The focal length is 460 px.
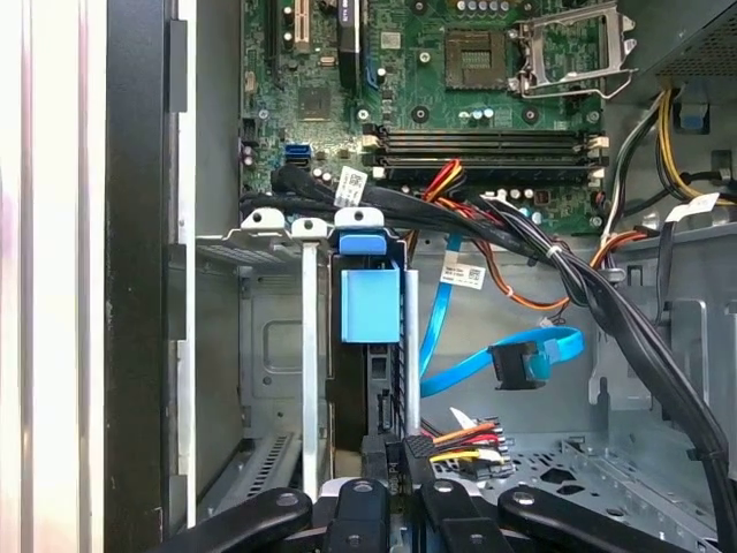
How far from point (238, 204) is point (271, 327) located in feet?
0.281

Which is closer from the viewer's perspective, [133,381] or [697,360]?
[133,381]

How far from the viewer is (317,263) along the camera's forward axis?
0.167 metres

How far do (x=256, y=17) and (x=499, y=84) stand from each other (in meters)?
0.171

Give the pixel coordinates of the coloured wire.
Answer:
(466,438)

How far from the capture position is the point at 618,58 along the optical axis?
286 mm

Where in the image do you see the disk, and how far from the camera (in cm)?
[369, 304], 16.3 cm

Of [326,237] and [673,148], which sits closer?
[326,237]

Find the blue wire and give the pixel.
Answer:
(524, 366)

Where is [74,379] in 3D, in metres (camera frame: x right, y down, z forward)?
(-0.204, 0.069, 0.317)

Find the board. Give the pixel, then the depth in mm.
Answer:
[461, 69], 308 mm

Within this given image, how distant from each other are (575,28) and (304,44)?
185 millimetres

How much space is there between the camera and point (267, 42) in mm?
302

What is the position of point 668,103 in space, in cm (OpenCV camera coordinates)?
(19.7, -11.6, 29.5)

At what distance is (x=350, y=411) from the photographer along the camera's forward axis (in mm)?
167

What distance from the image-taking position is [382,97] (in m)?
0.308

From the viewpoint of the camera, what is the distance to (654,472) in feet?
0.867

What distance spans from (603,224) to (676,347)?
99 millimetres

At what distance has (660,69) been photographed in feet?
0.900

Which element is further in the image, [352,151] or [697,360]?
[352,151]

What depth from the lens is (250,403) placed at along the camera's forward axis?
0.312m
